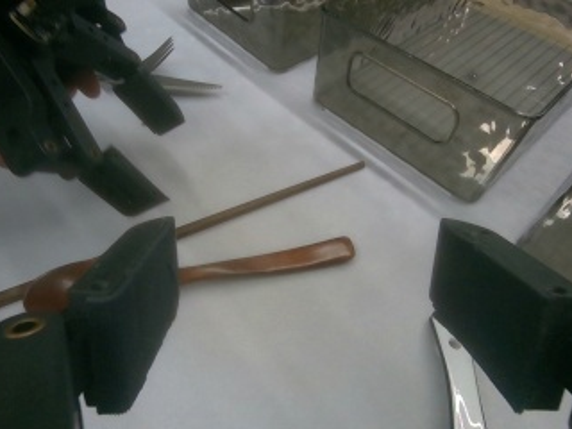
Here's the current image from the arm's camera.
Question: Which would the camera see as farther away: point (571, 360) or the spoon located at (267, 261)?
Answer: The spoon located at (267, 261).

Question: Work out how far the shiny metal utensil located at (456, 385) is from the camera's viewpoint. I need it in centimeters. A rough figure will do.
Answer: Around 19 cm.

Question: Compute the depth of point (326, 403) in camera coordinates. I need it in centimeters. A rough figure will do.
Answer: Around 19 cm.

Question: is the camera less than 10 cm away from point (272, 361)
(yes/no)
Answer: No.

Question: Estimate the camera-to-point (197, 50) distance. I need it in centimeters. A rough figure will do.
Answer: Around 36 cm.

